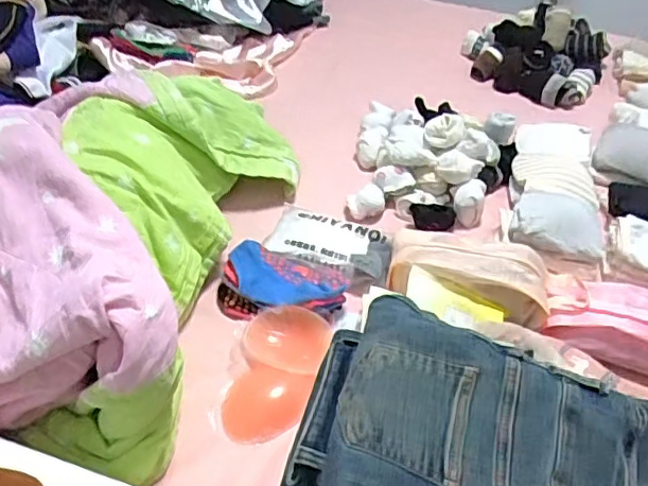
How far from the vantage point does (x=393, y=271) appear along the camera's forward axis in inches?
34.18

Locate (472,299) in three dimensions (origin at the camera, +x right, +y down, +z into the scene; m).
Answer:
(0.198, 0.076, 0.813)

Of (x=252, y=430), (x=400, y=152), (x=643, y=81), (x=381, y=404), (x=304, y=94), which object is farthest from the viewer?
(x=304, y=94)

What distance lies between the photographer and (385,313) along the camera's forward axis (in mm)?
576

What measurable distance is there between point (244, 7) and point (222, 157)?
593 mm

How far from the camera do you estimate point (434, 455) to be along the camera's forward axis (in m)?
0.501

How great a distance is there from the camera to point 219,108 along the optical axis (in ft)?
3.282

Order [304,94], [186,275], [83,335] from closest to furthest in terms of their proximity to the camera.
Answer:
[83,335] → [186,275] → [304,94]

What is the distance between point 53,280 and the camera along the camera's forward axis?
656 mm

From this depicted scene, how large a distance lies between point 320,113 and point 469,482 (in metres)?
1.174

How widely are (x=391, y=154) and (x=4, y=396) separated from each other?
66.7cm

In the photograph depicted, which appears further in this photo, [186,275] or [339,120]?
[339,120]

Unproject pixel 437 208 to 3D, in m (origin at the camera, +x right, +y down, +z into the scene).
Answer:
(0.185, -0.056, 0.993)

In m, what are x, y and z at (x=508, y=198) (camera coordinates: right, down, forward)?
(0.316, -0.075, 1.044)

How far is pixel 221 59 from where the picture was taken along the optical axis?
142.6cm

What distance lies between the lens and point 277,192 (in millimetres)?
1038

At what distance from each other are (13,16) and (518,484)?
1.125 meters

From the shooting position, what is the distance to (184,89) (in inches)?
38.58

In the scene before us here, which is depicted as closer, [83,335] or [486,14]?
[83,335]

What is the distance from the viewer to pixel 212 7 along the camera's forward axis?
4.569ft

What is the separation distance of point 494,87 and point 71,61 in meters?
0.880

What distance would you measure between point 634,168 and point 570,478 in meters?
0.719
